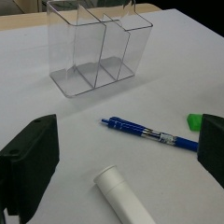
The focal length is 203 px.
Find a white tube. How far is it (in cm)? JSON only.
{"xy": [123, 196], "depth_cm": 17.3}
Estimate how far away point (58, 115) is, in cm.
24.7
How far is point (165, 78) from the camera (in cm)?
34.7
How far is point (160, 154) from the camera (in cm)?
23.8
